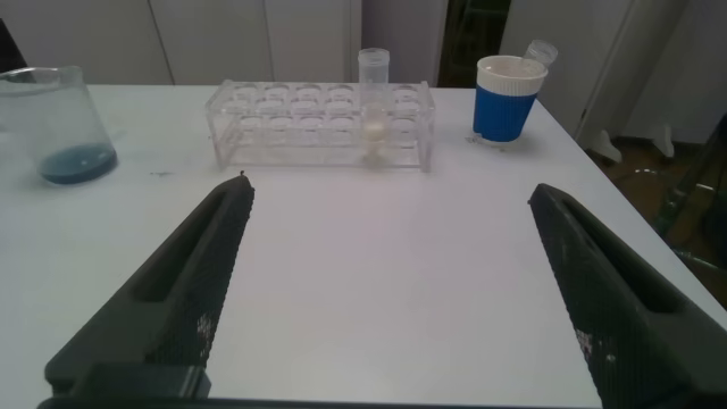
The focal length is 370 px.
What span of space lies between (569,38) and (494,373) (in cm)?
153.2

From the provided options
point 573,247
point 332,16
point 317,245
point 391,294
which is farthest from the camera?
point 332,16

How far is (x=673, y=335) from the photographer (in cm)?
7.0

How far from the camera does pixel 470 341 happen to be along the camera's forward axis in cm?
25.6

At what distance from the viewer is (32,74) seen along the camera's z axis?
372mm

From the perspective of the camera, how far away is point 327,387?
23.1cm

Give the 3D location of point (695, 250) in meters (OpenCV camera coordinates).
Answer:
(1.136, 0.140, 1.238)

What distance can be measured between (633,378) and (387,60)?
348 mm

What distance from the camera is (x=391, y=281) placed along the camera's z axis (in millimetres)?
296

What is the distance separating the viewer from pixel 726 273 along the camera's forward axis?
104.0 centimetres

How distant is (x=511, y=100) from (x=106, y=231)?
0.44 m

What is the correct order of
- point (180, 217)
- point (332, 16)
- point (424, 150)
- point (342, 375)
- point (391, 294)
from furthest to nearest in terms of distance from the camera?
point (332, 16) > point (424, 150) > point (180, 217) > point (391, 294) > point (342, 375)

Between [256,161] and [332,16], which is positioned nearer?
[256,161]

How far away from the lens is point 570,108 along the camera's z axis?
60.06 inches

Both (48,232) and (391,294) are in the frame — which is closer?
(391,294)

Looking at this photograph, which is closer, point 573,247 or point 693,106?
point 573,247

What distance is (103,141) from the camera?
0.40 metres

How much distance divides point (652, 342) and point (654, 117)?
7.242 feet

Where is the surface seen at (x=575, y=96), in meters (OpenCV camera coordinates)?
(0.874, -0.461, 1.491)

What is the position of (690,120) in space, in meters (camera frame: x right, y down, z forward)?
(1.551, -0.416, 1.719)

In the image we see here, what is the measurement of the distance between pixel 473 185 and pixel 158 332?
0.36 metres

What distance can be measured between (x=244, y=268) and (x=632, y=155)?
6.636 feet

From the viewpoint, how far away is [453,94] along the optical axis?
0.58 meters
